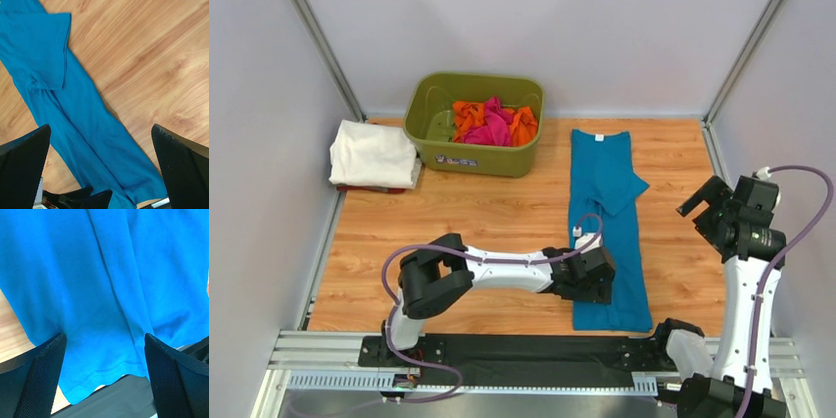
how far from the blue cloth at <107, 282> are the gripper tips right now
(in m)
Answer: 0.048 metres
